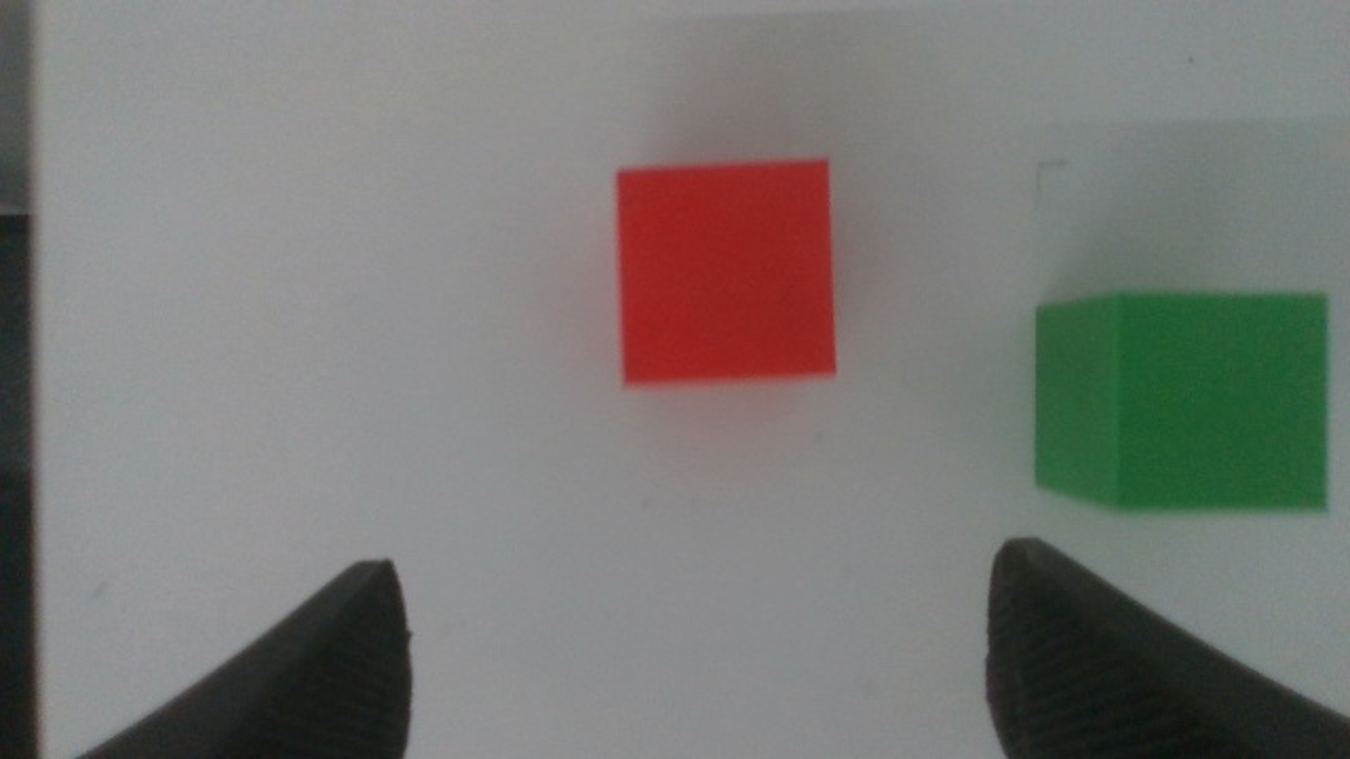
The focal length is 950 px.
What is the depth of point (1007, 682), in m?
0.113
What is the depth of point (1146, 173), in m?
0.275
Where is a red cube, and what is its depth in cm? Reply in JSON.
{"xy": [728, 270], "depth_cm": 21.9}
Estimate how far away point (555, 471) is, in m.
0.274
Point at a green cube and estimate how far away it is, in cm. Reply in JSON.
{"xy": [1182, 397], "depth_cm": 22.0}
